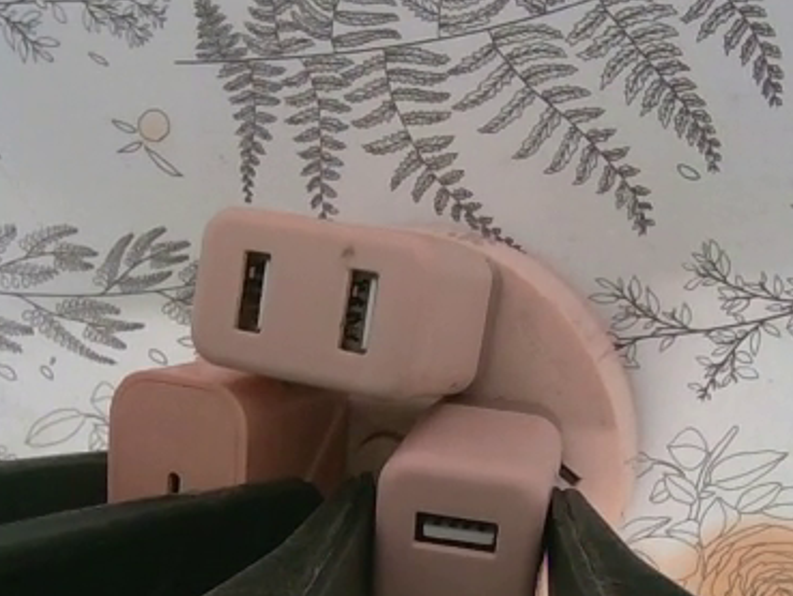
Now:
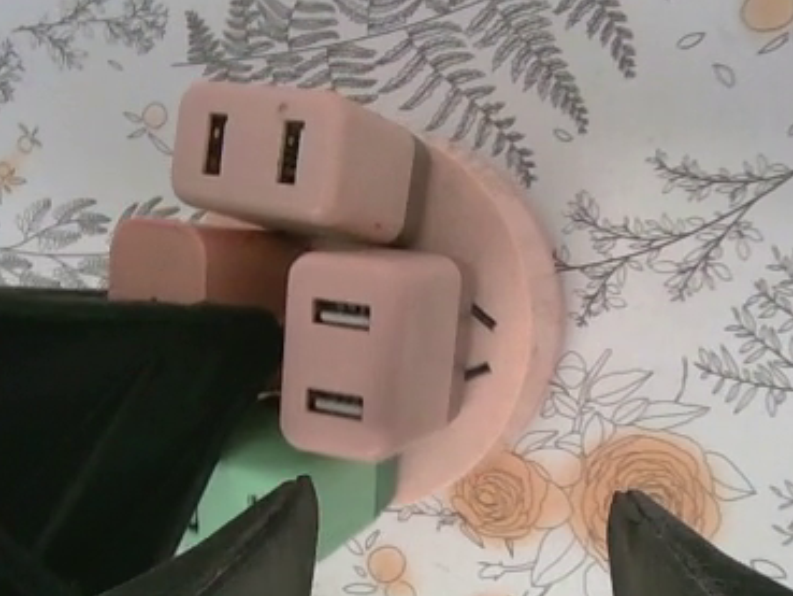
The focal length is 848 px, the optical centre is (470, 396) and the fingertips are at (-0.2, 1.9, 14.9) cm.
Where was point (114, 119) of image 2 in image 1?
[99, 127]
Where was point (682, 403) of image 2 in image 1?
out of view
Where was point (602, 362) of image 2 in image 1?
[727, 441]
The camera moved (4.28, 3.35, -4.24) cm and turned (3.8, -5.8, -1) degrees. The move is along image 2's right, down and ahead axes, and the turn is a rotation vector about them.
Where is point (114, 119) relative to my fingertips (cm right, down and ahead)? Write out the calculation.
Same point in image 1: (99, 127)
Lens distortion: small
With the camera's turn undone = (99, 127) rotated by (-3.8, 5.8, 1) degrees = (207, 191)
Shift in x = 207 - 114 = 93 px
Pixels from centre = 207 - 470 = -263 px
Depth = (focal length × move right - pixels from centre × move ahead) / shift = (848 × 4.28 - (-263) × (-4.24)) / 93 = (3629.44 - 1115.12) / 93 = 2514.32 / 93 = 27.0 cm
Right of the camera = (x - centre x) × depth / focal length = (114 - 470) × 27.0 / 848 = -11.3 cm
Down from the camera = (y - centre y) × depth / focal length = (119 - 396) × 27.0 / 848 = -8.8 cm
Offset = (right, down, depth) - fingertips = (-11.3, -8.8, 27.0) - (-0.2, 1.9, 14.9) = (-11.1, -10.7, 12.1) cm
If I closed now, would that point be between the fingertips? no
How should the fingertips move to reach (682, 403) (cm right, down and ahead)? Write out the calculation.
Same point in image 1: out of view, so can't triangulate
Depth by eye ≈ 22.4 cm
Right of the camera = (x - centre x) × depth / focal length = (682 - 470) × 22.4 / 848 = 5.6 cm
Down from the camera = (y - centre y) × depth / focal length = (403 - 396) × 22.4 / 848 = 0.2 cm
Offset = (right, down, depth) - fingertips = (5.6, 0.2, 22.4) - (-0.2, 1.9, 14.9) = (5.8, -1.7, 7.5) cm
If I closed now, would that point be between the fingertips? no
